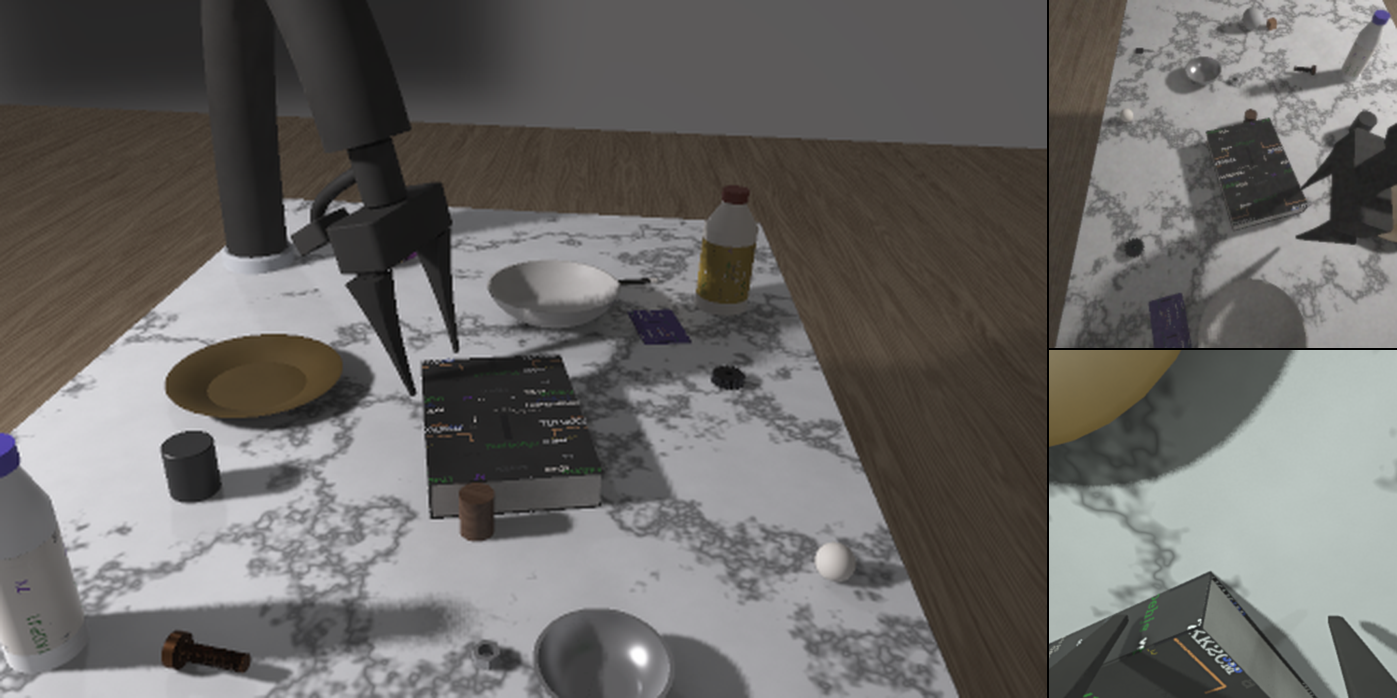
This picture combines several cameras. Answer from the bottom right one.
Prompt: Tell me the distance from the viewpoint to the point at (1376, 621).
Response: 17.4 centimetres.

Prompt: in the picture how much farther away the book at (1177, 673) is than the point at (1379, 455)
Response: 2.8 centimetres.

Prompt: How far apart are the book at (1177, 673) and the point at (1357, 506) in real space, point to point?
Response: 10.4 centimetres.

